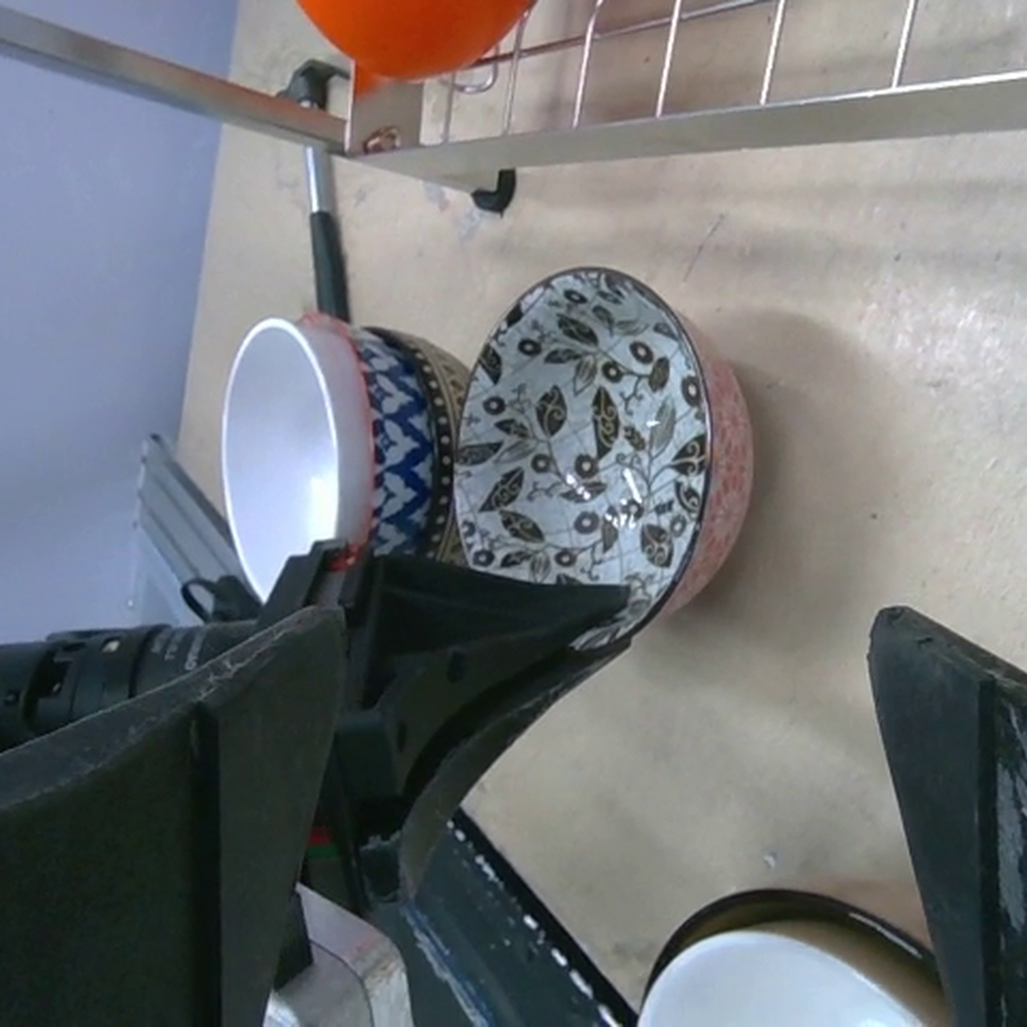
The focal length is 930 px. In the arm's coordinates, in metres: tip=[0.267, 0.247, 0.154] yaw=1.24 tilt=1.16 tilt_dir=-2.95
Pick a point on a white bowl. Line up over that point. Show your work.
White bowl: pixel (294, 416)
Going straight down, the gripper lands at: (1011, 594)
Error right in the image ≈ -0.261 m
Error up in the image ≈ 0.066 m
Image right, in the arm's axes = (cos(yaw), sin(yaw)) = (cos(1.24), sin(1.24)) = (0.325, 0.946)
Image up, in the arm's axes = (-sin(yaw), cos(yaw)) = (-0.946, 0.325)
Move = error right × image right + error up × image up = -0.261 × (0.325, 0.946) + 0.066 × (-0.946, 0.325) = (-0.147, -0.225) m
Target = tip + move = (0.267, 0.247) + (-0.147, -0.225) = (0.120, 0.022) m
Length of the move = √((-0.147)² + (-0.225)²) = 0.269 m
Already lined up (within 0.02 m)? 0.269 ≥ 0.02, so no
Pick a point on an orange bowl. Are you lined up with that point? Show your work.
Orange bowl: pixel (420, 43)
Going straight down, the gripper lands at: (1011, 594)
Error right in the image ≈ -0.143 m
Error up in the image ≈ 0.170 m
Image right, in the arm's axes = (cos(yaw), sin(yaw)) = (cos(1.24), sin(1.24)) = (0.325, 0.946)
Image up, in the arm's axes = (-sin(yaw), cos(yaw)) = (-0.946, 0.325)
Move = error right × image right + error up × image up = -0.143 × (0.325, 0.946) + 0.170 × (-0.946, 0.325) = (-0.207, -0.080) m
Target = tip + move = (0.267, 0.247) + (-0.207, -0.080) = (0.060, 0.167) m
Length of the move = √((-0.207)² + (-0.080)²) = 0.222 m
Lined up (within 0.02 m)? 0.222 ≥ 0.02, so no
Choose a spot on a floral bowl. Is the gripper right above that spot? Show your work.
Floral bowl: pixel (602, 461)
Going straight down, the gripper lands at: (1011, 594)
Error right in the image ≈ -0.136 m
Error up in the image ≈ 0.042 m
Image right, in the arm's axes = (cos(yaw), sin(yaw)) = (cos(1.24), sin(1.24)) = (0.325, 0.946)
Image up, in the arm's axes = (-sin(yaw), cos(yaw)) = (-0.946, 0.325)
Move = error right × image right + error up × image up = -0.136 × (0.325, 0.946) + 0.042 × (-0.946, 0.325) = (-0.084, -0.115) m
Target = tip + move = (0.267, 0.247) + (-0.084, -0.115) = (0.183, 0.132) m
Length of the move = √((-0.084)² + (-0.115)²) = 0.142 m
Lined up (within 0.02 m)? 0.142 ≥ 0.02, so no
